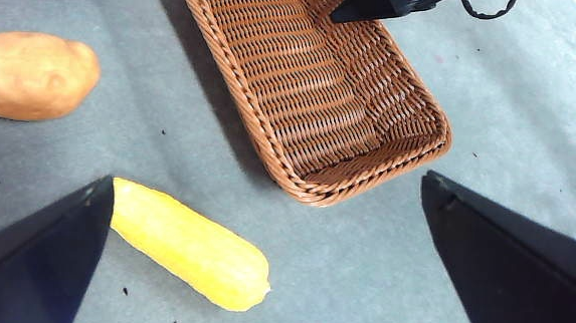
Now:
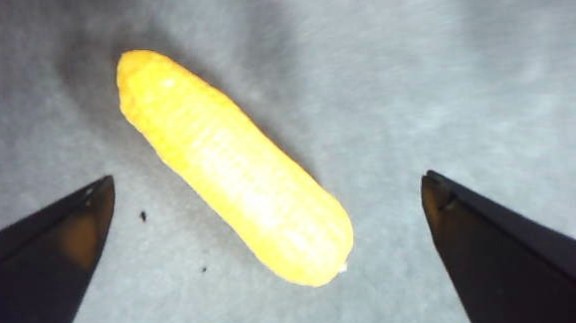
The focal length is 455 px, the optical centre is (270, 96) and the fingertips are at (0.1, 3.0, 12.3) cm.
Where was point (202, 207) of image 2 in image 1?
[165, 278]
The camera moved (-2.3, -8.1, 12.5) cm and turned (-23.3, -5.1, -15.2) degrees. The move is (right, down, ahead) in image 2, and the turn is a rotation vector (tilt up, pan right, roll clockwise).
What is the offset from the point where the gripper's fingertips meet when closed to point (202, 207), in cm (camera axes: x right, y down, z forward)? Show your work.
In image 1: (165, 278)
Lens distortion: small
Corrected for the turn = (165, 278) rotated by (23.3, 5.1, 15.2) degrees = (195, 59)
Parallax in y = 59 − 207 = -148 px
Pixels from centre = 59 − 96 = -37 px
Depth = (focal length × move down − pixels from centre × move ahead) / parallax = (455 × (-8.1) − (-37) × 12.5) / (-148) = (-3685.5 − (-462.5)) / (-148) = -3223 / (-148) = 21.8 cm
Right of the camera = (x − centre x) × depth / focal length = (202 − 270) × 21.8 / 455 = -3.3 cm
Down from the camera = (y − centre y) × depth / focal length = (207 − 96) × 21.8 / 455 = 5.3 cm
From the fingertips = (right, down, depth) − fingertips = (-3.3, 5.3, 21.8) − (0.1, 3.0, 12.3) = (-3.4, 2.3, 9.5) cm
Would closing now pinch that exact spot? no
